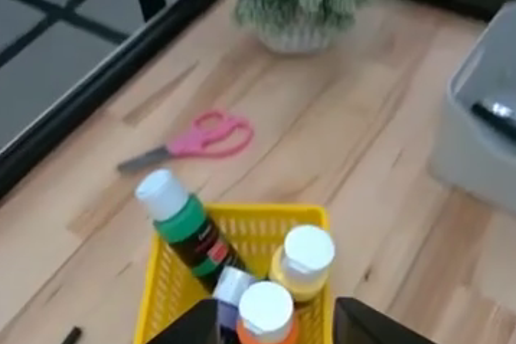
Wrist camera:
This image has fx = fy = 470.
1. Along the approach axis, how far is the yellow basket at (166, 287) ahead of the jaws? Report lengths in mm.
Roughly 182 mm
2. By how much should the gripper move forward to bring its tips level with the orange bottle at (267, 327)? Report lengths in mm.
Roughly 100 mm
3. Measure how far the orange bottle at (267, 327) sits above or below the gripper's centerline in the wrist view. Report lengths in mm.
60 mm down
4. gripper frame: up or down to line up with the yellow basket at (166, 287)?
Down
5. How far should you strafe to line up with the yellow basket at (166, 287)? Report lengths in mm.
60 mm left
